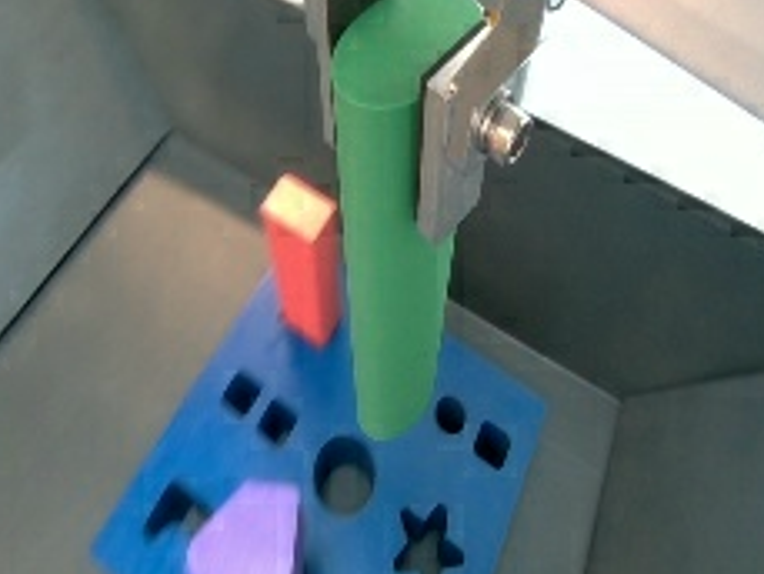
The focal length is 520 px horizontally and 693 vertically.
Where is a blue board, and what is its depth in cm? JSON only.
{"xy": [268, 405], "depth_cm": 37.9}
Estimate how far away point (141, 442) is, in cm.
41.5
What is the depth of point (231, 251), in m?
0.496
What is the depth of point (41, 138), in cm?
48.3
